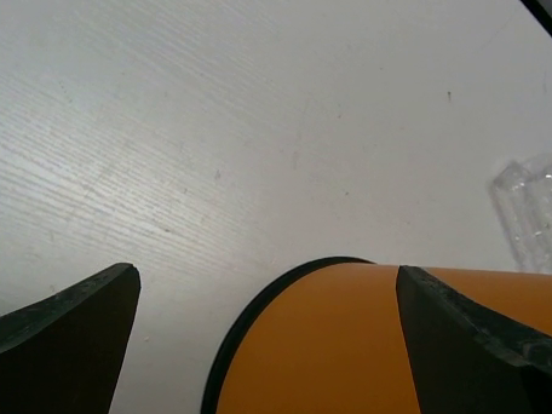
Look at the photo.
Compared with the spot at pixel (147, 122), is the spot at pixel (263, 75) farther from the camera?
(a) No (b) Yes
(b)
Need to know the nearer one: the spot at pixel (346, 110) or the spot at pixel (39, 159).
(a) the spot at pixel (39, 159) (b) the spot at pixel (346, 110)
(a)
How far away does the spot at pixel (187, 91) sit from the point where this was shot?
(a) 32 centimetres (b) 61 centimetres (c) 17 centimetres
(a)
